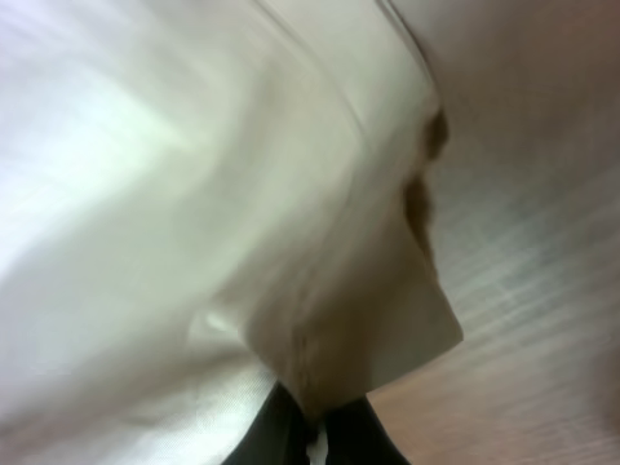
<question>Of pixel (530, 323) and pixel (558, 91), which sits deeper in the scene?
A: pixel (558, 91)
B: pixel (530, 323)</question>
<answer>B</answer>
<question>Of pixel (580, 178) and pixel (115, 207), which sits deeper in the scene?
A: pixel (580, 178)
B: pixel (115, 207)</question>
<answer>B</answer>
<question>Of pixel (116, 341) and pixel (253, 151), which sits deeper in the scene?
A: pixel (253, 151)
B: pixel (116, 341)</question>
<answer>B</answer>
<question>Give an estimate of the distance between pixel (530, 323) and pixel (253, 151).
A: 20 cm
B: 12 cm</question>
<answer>B</answer>
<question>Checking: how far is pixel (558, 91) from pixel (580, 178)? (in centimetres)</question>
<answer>3 cm</answer>
